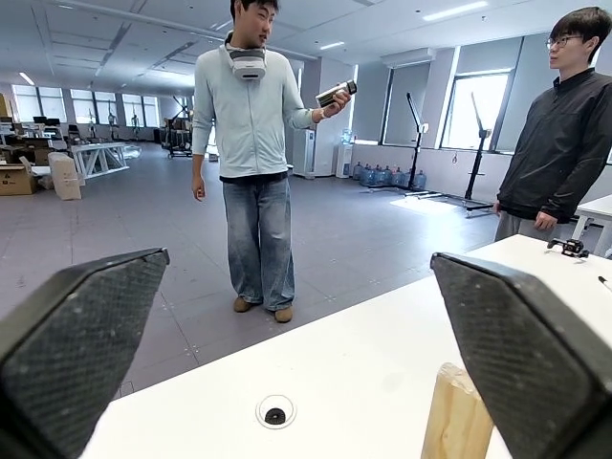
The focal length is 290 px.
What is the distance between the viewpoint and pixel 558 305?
0.198 feet

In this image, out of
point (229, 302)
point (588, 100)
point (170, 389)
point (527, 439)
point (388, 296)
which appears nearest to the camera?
point (527, 439)

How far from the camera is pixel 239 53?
1278 mm

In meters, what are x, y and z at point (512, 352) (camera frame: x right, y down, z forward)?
(0.045, 0.024, 0.063)

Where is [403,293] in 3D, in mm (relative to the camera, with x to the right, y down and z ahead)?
(245, 123, 725)

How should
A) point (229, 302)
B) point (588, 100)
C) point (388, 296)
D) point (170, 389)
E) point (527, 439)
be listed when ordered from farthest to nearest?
point (229, 302), point (588, 100), point (388, 296), point (170, 389), point (527, 439)

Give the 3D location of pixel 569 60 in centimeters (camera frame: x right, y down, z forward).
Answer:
(113.5, -78.8, 122.3)

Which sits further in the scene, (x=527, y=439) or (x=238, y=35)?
(x=238, y=35)

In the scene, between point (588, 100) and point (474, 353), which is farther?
point (588, 100)

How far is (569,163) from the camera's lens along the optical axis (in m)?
1.268

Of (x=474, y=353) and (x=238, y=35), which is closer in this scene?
(x=474, y=353)

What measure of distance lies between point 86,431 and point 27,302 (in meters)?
0.032

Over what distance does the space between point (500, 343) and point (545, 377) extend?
1.1 centimetres

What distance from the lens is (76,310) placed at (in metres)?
0.061

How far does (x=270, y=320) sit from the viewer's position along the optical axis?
5.870 feet

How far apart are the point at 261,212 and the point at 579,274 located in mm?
1357

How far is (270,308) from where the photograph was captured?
1.799m

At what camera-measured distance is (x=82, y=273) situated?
0.066 metres

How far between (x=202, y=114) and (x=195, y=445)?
146.9 cm

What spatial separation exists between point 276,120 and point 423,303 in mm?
1173

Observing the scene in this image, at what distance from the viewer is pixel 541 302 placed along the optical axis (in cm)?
6.0

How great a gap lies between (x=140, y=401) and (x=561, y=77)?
1902 millimetres

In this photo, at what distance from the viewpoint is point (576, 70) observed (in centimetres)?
123.2
